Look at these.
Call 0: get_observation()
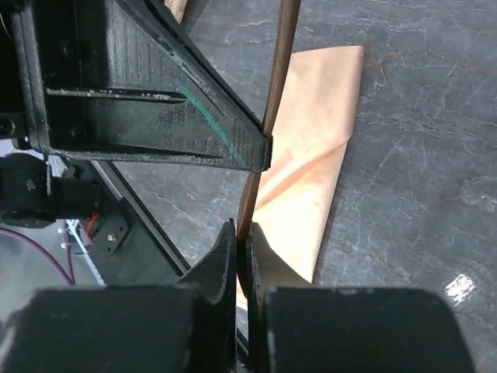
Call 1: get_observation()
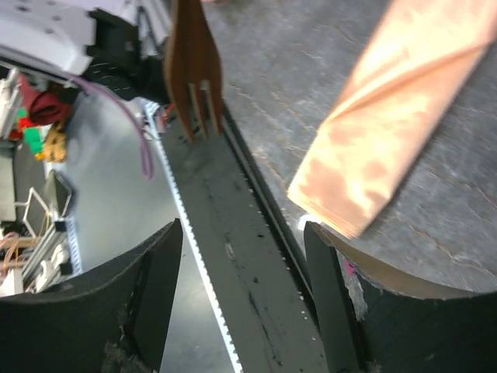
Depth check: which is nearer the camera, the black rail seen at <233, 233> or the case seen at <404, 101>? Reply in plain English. Depth-wise, of the black rail seen at <233, 233> and the case seen at <404, 101>, the nearer is the case.
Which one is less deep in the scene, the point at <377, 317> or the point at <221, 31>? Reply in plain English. In the depth comparison of the point at <377, 317> and the point at <221, 31>, the closer one is the point at <377, 317>.
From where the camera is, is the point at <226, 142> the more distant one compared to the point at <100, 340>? yep
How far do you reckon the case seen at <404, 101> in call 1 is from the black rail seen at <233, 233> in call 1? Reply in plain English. As the crow flies, the case seen at <404, 101> in call 1 to the black rail seen at <233, 233> in call 1 is 23.4 cm.
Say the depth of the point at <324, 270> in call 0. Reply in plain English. From where the picture was taken, the point at <324, 270> in call 0 is about 28.8 cm away.
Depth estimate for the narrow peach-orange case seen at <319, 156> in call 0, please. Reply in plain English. The narrow peach-orange case seen at <319, 156> in call 0 is at a depth of 27.5 cm.
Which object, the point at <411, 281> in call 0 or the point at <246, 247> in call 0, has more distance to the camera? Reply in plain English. Of the point at <411, 281> in call 0 and the point at <246, 247> in call 0, the one with the larger depth is the point at <411, 281> in call 0.
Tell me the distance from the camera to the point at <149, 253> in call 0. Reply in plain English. The point at <149, 253> in call 0 is at a depth of 41.1 cm.
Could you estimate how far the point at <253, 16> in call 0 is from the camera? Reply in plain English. In camera coordinates, the point at <253, 16> in call 0 has a depth of 35.5 cm.
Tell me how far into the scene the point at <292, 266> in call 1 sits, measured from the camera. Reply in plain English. From the lens, the point at <292, 266> in call 1 is about 32.5 cm away.
